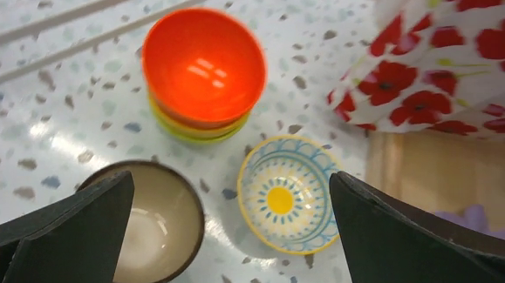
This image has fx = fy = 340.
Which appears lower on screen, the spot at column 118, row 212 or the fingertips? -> the spot at column 118, row 212
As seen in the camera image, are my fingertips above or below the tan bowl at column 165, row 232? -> above
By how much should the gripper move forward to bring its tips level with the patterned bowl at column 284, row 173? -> ~14.3 cm
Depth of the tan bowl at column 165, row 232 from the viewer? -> ~34.0 cm
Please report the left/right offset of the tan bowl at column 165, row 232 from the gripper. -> 6.6 cm to the left
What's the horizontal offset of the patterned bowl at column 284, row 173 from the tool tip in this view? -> 6.2 cm to the right
